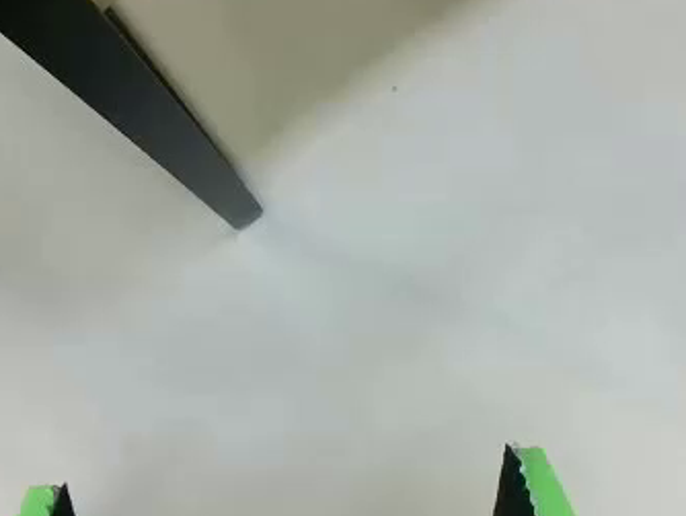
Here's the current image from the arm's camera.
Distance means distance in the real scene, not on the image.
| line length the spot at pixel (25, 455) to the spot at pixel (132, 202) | 9.5cm |
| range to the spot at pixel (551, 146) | 24.3cm |
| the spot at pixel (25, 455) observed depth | 23.4cm |
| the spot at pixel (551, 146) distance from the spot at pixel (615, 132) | 2.4cm |
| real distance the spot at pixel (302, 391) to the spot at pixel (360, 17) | 12.8cm |
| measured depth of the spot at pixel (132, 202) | 24.3cm |
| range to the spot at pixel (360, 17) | 25.0cm |
